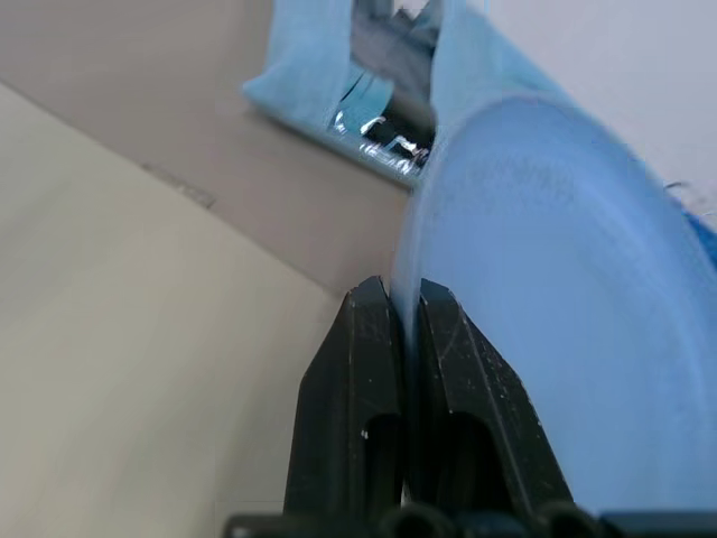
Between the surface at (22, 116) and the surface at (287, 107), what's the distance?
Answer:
about 13.8 centimetres
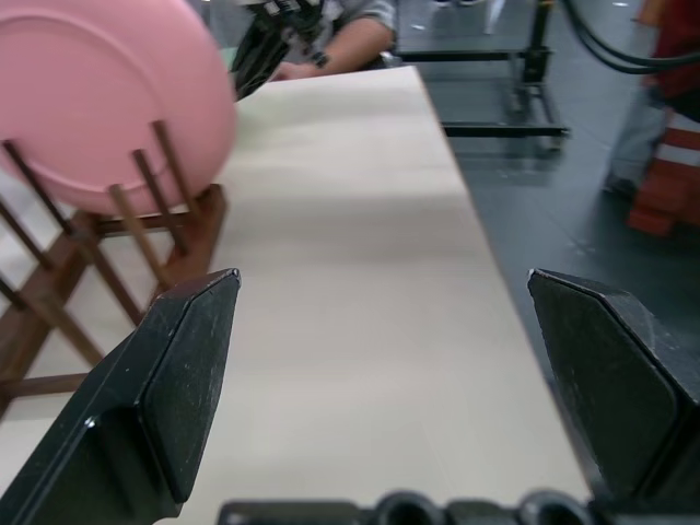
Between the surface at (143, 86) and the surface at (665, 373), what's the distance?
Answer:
about 29.0 centimetres
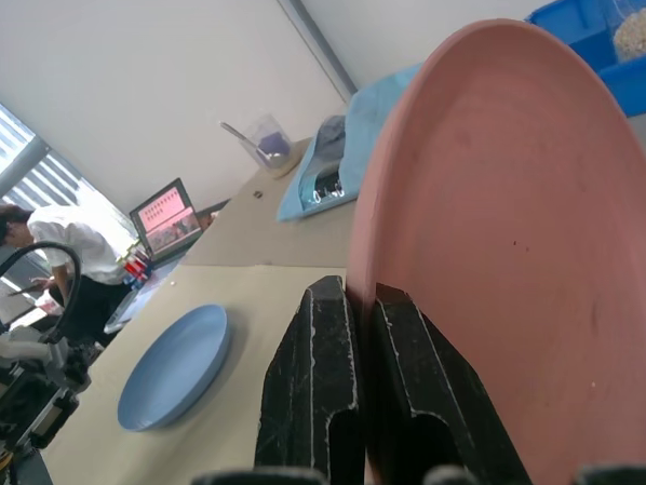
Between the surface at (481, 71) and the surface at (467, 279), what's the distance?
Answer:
about 6.7 centimetres
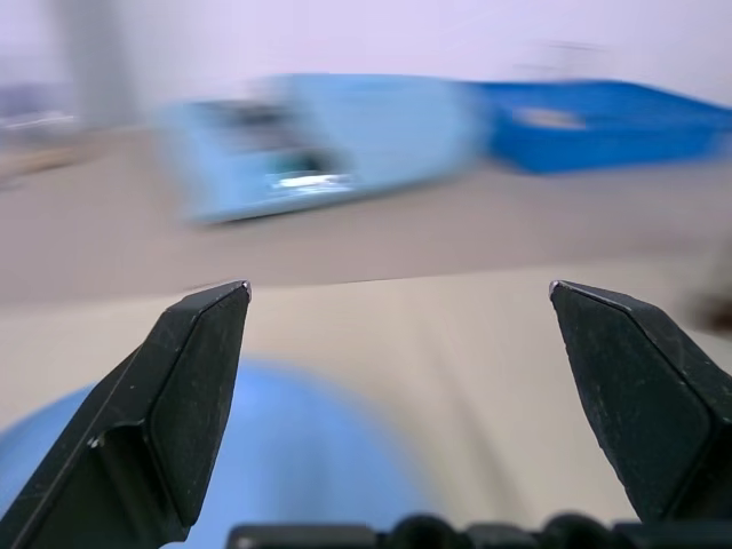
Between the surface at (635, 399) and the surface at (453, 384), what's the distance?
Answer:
about 17.9 centimetres
